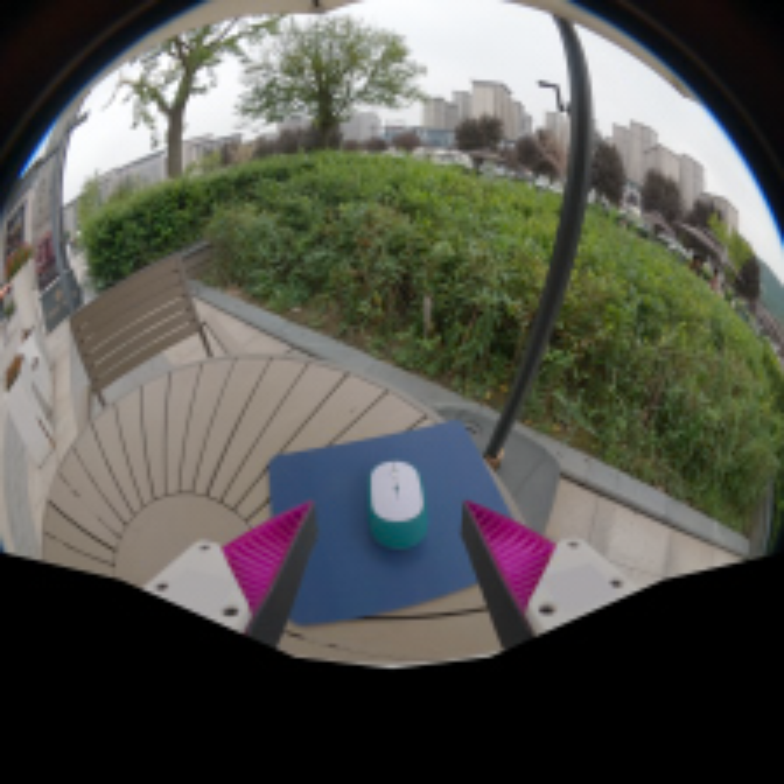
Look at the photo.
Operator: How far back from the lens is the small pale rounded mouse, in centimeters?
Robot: 26.5
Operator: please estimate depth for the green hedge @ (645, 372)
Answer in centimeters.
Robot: 109.3
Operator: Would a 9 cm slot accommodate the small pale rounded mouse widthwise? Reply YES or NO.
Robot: YES.
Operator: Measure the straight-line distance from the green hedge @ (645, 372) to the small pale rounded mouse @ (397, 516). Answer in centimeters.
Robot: 149.1
